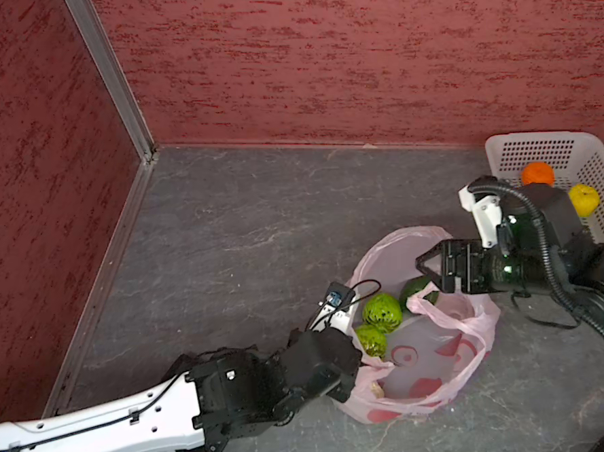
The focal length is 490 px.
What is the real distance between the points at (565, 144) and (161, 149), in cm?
98.8
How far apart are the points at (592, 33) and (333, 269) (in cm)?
73.2
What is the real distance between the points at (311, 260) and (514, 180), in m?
0.520
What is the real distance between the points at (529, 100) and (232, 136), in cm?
73.4
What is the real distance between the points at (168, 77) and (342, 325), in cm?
76.5
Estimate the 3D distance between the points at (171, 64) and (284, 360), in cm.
79.9
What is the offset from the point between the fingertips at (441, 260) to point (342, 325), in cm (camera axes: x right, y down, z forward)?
-13.8, 7.7, -5.5
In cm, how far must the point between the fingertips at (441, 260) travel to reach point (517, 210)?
20.9
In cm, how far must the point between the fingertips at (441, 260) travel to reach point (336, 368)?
24.3
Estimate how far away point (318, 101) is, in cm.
116.1
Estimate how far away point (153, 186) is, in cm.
116.1
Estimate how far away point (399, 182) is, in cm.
117.7
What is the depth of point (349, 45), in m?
1.043
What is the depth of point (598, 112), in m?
1.195
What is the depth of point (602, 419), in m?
0.831
